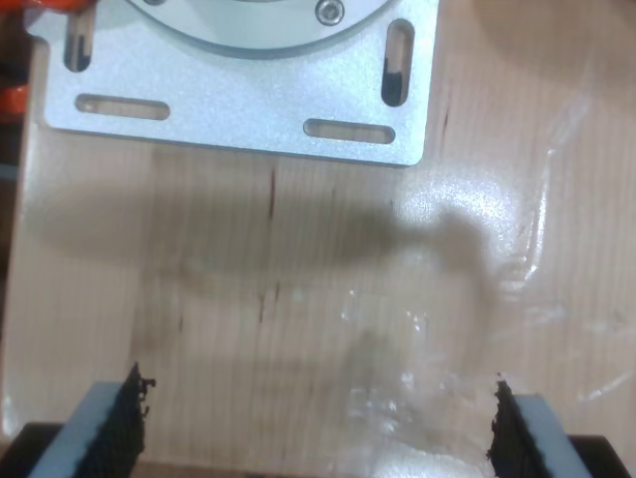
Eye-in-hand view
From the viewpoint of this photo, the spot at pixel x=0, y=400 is 8.6 inches away.
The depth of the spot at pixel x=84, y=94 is 8.4 inches.
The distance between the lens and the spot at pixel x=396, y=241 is 8.6 inches.
